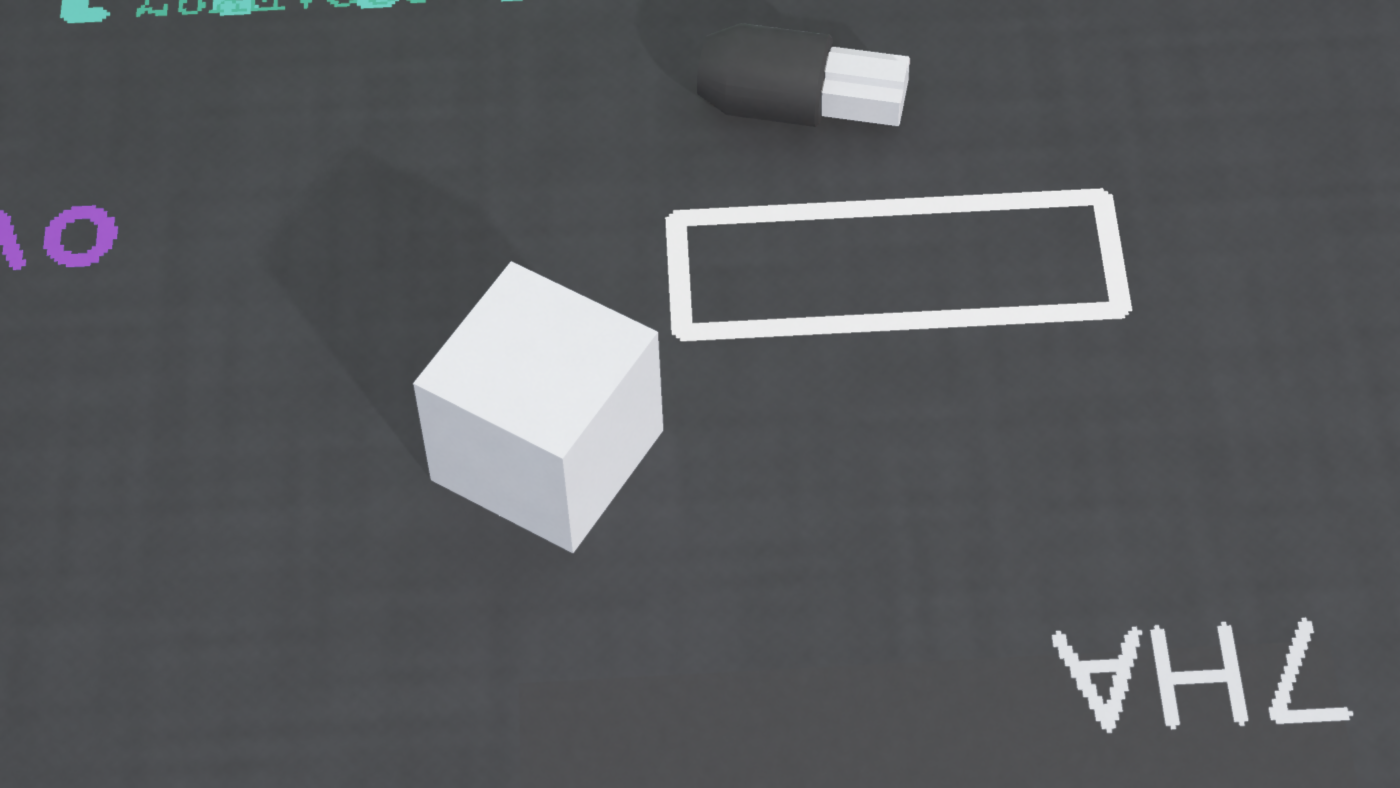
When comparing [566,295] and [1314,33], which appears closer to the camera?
[566,295]

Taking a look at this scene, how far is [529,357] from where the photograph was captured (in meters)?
0.465

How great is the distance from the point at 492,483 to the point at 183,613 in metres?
0.056

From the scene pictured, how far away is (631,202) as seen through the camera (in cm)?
52.1

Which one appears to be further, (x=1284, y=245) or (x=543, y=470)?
(x=1284, y=245)

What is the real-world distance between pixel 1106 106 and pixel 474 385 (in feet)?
0.473

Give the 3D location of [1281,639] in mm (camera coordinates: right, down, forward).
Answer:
(97, 41, 465)

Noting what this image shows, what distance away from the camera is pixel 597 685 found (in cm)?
46.3

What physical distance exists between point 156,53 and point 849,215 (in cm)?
14.0

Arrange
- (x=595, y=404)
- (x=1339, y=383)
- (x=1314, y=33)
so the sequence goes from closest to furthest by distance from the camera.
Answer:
(x=595, y=404), (x=1339, y=383), (x=1314, y=33)

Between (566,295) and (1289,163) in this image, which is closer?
(566,295)

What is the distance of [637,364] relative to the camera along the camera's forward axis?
46.6 centimetres

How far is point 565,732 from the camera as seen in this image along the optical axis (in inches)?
18.03

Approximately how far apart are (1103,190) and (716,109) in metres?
0.075

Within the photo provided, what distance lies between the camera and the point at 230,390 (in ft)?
1.635

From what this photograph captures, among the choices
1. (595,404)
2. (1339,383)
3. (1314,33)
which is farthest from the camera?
(1314,33)

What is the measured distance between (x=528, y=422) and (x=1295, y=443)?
13.5 cm

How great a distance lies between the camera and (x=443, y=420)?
46.7 centimetres

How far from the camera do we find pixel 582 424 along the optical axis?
457 mm

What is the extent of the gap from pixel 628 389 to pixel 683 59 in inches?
3.86

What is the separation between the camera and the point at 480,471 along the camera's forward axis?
0.473 m

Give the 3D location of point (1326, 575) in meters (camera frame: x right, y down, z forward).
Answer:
(0.106, 0.031, 0.472)

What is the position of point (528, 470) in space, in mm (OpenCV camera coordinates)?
(-28, 13, 463)
